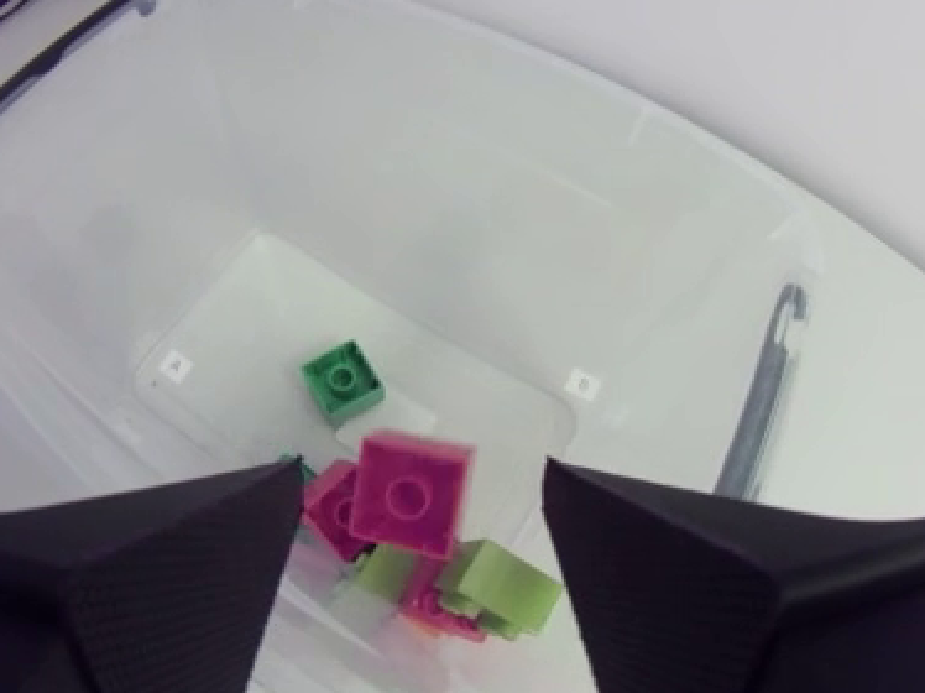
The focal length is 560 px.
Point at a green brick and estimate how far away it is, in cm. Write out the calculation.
Pixel: (345, 384)
Edges: (327, 352), (358, 411)
Size in pixels = sqrt((358 - 327)^2 + (411 - 352)^2) = 67 px
Actual size ≈ 3.5 cm
Depth = focal length * actual size / size in pixels = 560 * 3.5 / 67 = 29.3 cm
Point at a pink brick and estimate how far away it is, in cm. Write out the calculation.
Pixel: (411, 466)
Edges: (357, 484), (462, 503)
Size in pixels = sqrt((462 - 357)^2 + (503 - 484)^2) = 107 px
Actual size ≈ 3.1 cm
Depth = focal length * actual size / size in pixels = 560 * 3.1 / 107 = 16.2 cm
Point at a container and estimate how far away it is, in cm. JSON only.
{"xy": [300, 172], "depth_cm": 27.7}
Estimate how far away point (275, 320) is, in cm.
32.0
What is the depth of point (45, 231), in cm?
20.4
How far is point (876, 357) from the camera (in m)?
0.327
